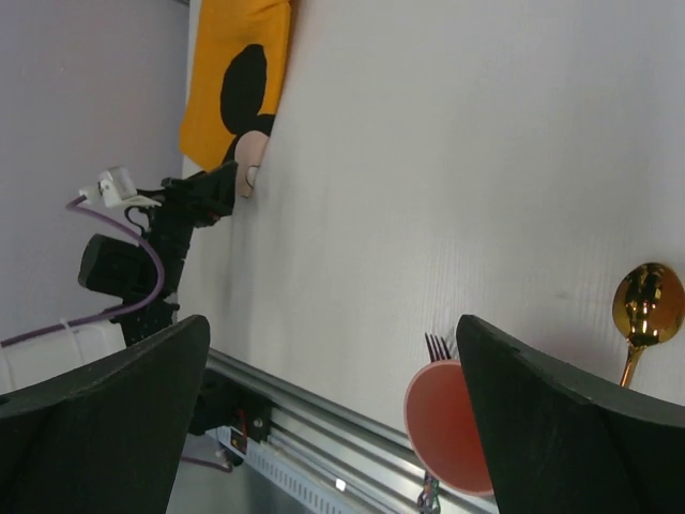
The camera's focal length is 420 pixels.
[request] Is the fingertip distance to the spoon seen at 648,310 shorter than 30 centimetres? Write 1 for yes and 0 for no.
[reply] 1
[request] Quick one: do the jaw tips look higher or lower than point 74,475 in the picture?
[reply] higher
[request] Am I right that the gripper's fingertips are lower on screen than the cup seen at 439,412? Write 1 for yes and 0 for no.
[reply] 0
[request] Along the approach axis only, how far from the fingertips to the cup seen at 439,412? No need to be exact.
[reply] approximately 3 centimetres
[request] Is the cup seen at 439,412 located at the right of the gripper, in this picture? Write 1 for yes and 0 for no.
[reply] 1
